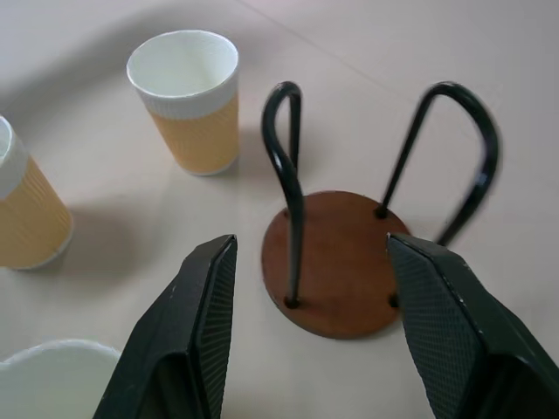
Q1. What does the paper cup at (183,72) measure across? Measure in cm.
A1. approx. 6.2 centimeters

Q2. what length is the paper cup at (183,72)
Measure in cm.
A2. approx. 9.9 centimeters

